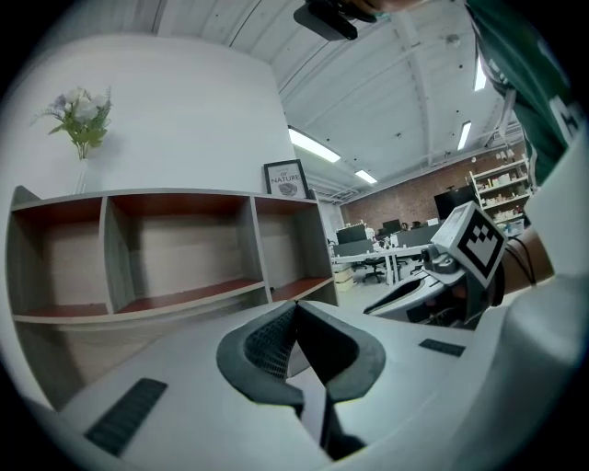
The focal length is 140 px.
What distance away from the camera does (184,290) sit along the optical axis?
0.960 ft

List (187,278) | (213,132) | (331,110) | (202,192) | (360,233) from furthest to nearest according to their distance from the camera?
1. (360,233)
2. (331,110)
3. (213,132)
4. (187,278)
5. (202,192)

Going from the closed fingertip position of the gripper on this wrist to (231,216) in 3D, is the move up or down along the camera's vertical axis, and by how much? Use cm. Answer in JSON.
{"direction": "up", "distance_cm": 11.2}

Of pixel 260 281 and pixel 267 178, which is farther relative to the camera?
pixel 267 178

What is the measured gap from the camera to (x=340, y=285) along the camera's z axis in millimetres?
2940

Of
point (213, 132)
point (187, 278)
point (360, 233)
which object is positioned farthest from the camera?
point (360, 233)

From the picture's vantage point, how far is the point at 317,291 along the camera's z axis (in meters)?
0.533

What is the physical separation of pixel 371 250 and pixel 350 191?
10.122 feet

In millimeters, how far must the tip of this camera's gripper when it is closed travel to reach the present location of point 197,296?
253

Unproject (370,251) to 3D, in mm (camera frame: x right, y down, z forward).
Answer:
(1344, 295, 2312)

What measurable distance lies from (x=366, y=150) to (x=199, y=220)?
3.639 meters

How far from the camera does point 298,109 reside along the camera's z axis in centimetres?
159.1

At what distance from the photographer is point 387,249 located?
208.1cm

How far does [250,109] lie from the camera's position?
1.824 feet

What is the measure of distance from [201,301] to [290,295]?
0.740ft

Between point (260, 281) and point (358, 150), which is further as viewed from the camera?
point (358, 150)

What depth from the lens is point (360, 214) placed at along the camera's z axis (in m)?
5.152

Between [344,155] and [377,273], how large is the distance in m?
2.940

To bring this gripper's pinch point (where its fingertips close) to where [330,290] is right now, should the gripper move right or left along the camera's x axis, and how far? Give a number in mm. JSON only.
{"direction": "right", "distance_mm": 124}

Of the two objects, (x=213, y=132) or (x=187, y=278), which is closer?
(x=187, y=278)

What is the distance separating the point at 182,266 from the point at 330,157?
2515 millimetres

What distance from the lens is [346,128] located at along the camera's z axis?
6.743ft

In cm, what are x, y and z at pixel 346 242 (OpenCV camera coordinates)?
(104.7, 14.8, 275.4)

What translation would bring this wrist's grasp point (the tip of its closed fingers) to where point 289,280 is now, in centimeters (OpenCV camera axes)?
(-3.1, 11.8, 40.6)

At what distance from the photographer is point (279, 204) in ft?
1.438

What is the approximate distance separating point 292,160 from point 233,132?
278 mm

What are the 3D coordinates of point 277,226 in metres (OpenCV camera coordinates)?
(-0.069, -0.032, 0.528)
